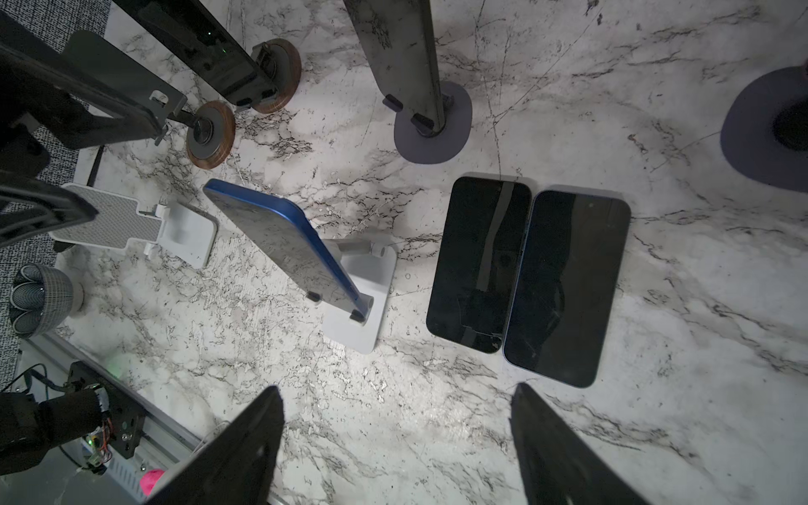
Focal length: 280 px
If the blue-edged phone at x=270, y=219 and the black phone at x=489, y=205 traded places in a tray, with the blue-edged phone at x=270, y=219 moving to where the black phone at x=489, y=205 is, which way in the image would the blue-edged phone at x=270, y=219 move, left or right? right
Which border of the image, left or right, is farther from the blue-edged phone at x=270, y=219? right
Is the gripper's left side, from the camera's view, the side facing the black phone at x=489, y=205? no
